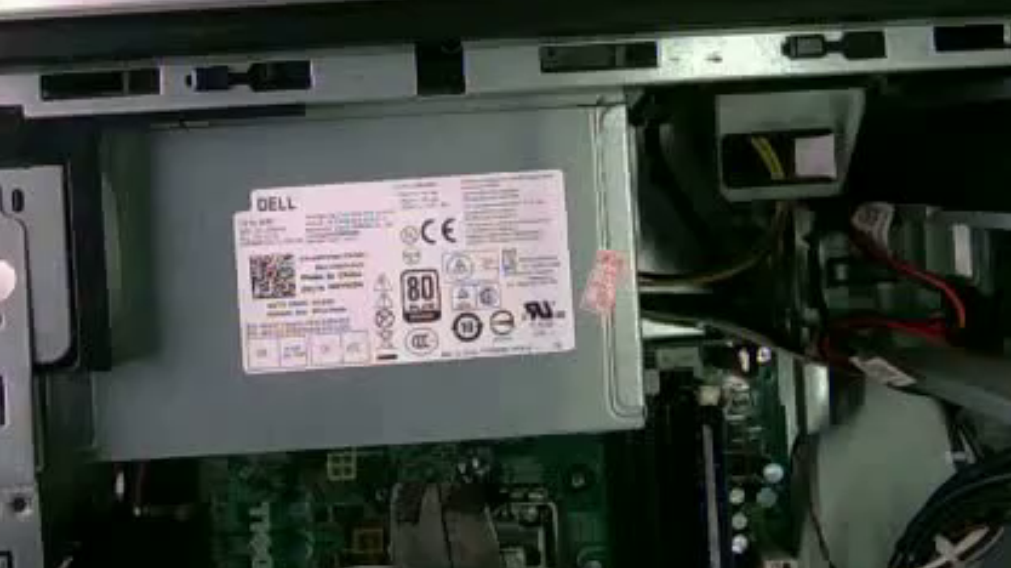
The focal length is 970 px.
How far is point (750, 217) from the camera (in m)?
0.377
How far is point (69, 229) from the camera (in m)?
0.211
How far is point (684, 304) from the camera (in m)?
0.366
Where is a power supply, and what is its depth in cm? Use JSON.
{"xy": [372, 280], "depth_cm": 22.3}
